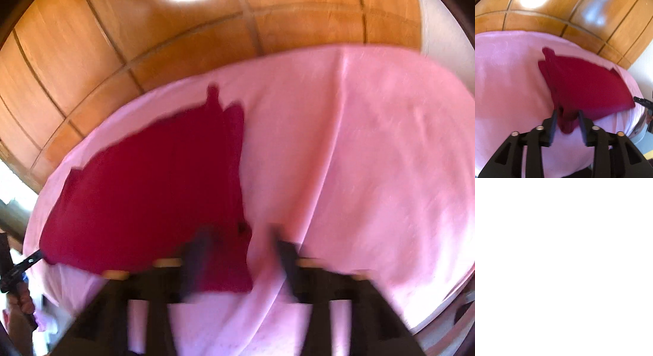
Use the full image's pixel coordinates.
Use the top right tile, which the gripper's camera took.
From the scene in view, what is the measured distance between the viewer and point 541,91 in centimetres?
18.6

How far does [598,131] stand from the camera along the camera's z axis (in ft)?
0.223

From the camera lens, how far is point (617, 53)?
0.719m

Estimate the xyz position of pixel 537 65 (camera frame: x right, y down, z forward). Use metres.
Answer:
(-0.078, -0.070, 0.236)

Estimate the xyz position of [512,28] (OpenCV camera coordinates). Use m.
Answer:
(-0.299, -0.348, 0.326)

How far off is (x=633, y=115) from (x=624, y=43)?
0.740 m

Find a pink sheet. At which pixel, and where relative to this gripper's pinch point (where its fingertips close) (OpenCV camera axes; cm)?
(499, 82), offset (-15.1, -5.5, 2.2)

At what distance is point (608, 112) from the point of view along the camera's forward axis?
20.5cm

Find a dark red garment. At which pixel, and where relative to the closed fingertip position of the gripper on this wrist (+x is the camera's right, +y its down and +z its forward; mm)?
(581,85), offset (41, -49, 86)

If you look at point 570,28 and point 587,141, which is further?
point 570,28

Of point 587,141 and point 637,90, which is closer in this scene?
point 587,141

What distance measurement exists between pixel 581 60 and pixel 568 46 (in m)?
0.213

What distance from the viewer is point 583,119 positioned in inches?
3.67

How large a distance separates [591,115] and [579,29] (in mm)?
555

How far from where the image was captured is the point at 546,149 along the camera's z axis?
11.2 centimetres

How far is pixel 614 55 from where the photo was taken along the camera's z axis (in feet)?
2.422

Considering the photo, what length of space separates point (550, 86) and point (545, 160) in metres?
0.151

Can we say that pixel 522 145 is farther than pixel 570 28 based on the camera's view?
No

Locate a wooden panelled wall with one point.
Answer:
(554, 18)

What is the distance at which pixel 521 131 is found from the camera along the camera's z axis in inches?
4.50
